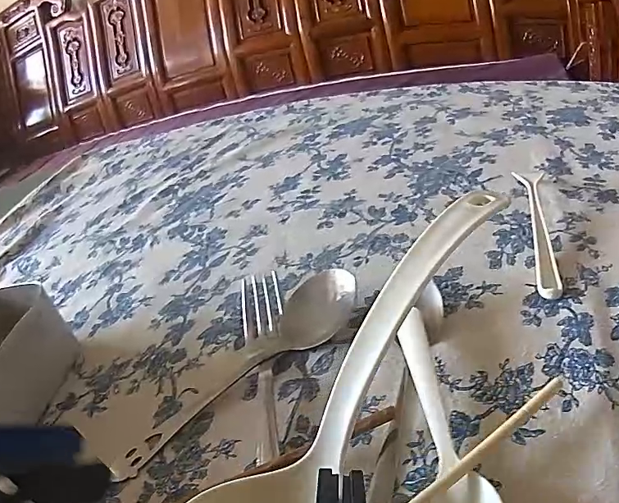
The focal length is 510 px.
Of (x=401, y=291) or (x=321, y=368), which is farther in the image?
(x=321, y=368)

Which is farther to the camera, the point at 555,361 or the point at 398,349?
the point at 398,349

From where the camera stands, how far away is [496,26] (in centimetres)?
110.4

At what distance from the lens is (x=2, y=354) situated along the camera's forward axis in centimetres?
25.3

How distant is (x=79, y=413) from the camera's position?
269mm

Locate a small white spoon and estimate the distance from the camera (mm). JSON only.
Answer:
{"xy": [543, 243], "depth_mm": 285}

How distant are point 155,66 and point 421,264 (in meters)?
1.547

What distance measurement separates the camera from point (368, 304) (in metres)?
0.282

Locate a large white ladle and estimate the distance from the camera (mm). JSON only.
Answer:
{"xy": [384, 334], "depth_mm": 130}

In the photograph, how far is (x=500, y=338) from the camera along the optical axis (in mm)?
233

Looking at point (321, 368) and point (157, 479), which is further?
point (321, 368)

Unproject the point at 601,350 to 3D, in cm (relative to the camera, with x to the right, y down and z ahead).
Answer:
(13.8, 4.1, 20.8)

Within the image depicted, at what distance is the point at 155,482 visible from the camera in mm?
212

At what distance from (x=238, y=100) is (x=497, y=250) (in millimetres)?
1163

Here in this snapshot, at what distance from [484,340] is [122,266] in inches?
11.97

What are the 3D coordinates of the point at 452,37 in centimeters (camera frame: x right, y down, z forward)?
(33.9, -55.1, 115.3)

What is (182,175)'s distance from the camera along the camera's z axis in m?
0.565

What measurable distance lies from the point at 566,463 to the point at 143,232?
1.291 feet

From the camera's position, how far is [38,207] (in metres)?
0.676
